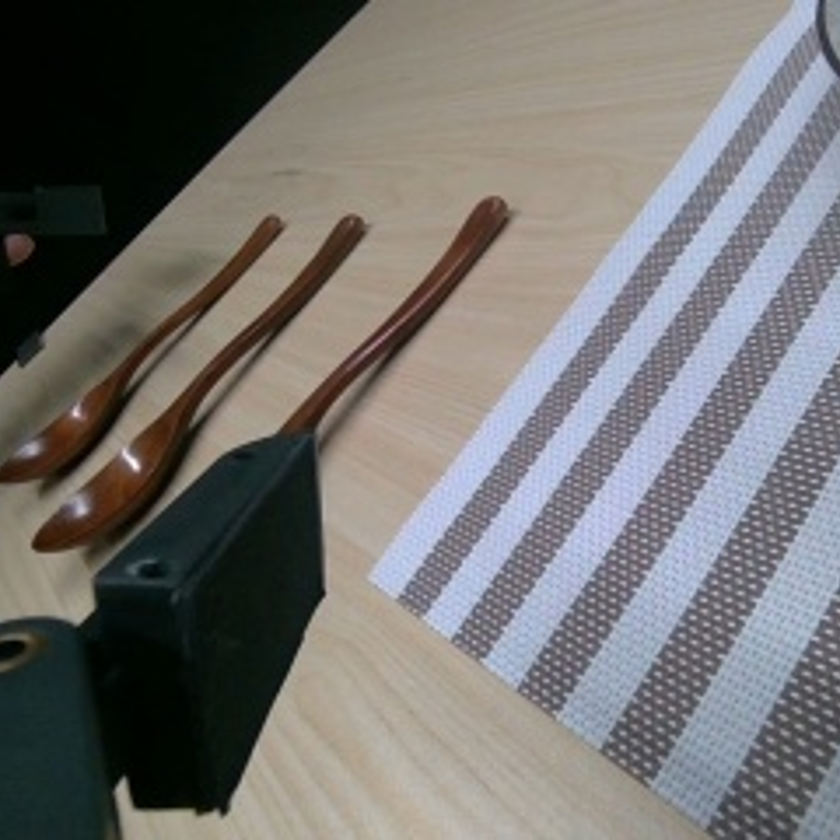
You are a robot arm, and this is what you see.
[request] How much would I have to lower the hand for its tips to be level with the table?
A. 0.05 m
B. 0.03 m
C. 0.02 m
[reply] A
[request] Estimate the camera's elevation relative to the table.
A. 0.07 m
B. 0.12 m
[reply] B
